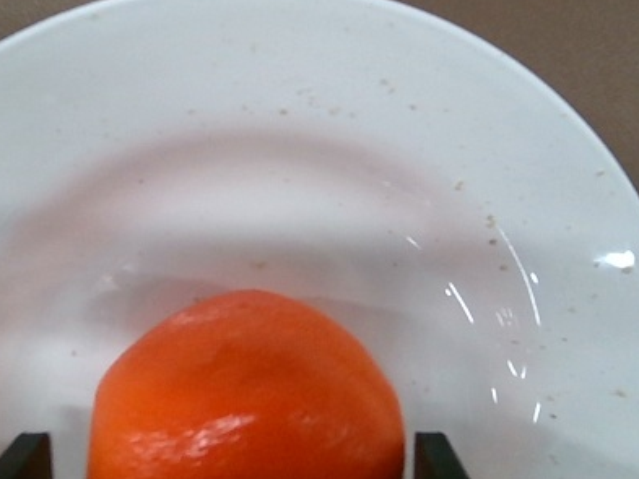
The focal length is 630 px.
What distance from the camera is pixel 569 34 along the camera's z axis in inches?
7.09

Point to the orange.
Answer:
(249,439)

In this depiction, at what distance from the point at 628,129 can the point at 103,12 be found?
150mm

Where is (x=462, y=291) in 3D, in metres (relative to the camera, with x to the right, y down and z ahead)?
(0.038, 0.014, 0.172)

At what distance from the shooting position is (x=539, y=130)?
14.7 centimetres

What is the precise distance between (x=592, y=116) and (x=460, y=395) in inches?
3.50

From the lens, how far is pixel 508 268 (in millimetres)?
167

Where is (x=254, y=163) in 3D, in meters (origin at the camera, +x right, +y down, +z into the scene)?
(-0.016, -0.019, 0.157)

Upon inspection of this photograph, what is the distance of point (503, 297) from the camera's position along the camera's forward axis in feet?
0.560

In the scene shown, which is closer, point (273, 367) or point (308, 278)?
point (273, 367)

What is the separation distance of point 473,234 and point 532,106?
36mm

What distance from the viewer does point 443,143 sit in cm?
15.1

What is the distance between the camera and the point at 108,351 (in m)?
0.169

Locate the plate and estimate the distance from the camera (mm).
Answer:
[236, 88], 142 mm

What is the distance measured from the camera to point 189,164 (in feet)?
0.509

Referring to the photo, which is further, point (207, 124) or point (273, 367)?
point (207, 124)

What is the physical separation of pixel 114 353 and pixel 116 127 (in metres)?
0.063

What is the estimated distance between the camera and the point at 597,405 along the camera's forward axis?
17.4cm

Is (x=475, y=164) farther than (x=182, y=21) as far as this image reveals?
Yes
